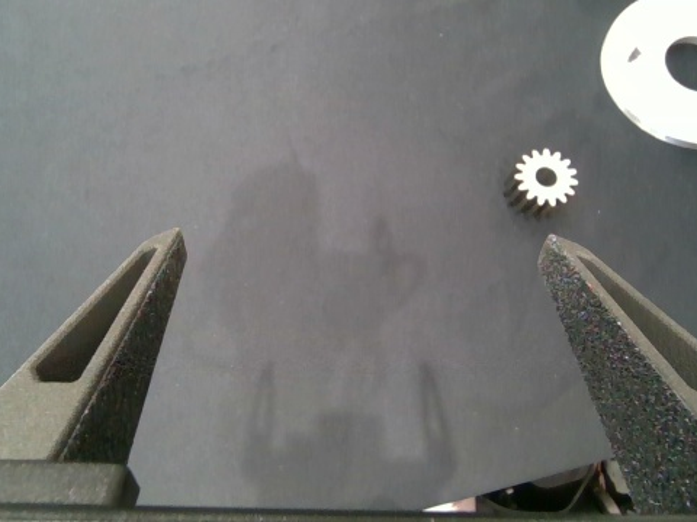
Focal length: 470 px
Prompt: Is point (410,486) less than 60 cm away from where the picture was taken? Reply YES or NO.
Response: YES

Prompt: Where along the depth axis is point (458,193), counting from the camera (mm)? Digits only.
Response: 350

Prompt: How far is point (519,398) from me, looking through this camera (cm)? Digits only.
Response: 31.3

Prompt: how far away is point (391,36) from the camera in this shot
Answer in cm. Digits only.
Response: 38.3

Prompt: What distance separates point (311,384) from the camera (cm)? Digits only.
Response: 31.0

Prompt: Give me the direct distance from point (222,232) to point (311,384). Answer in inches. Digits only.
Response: 4.9

